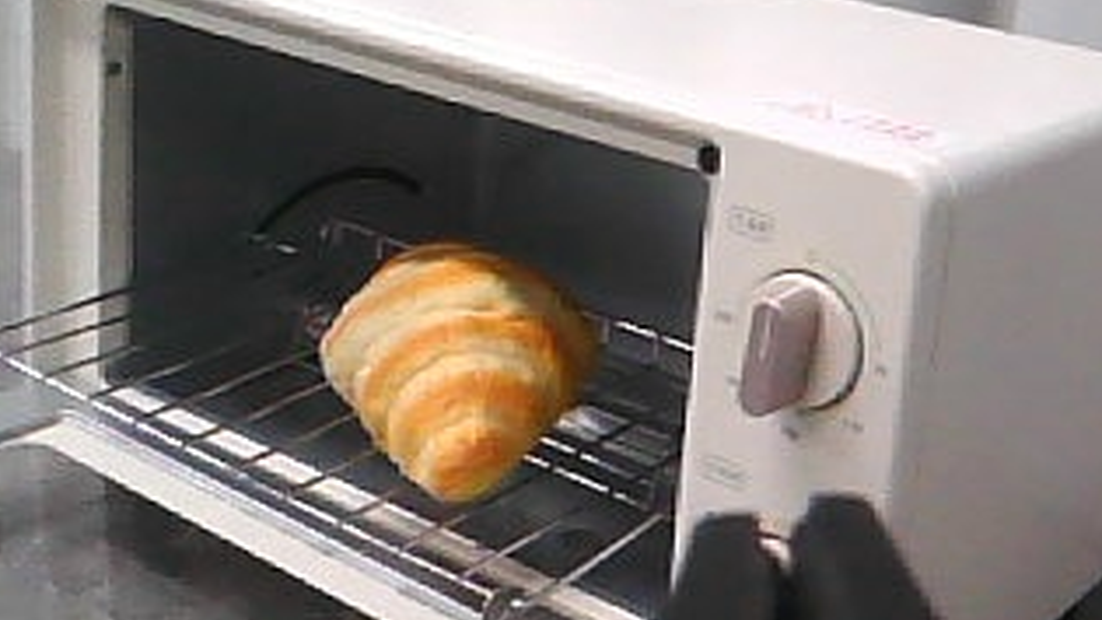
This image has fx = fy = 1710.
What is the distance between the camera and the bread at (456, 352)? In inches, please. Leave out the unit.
20.1
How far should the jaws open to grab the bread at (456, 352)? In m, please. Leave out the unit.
0.073
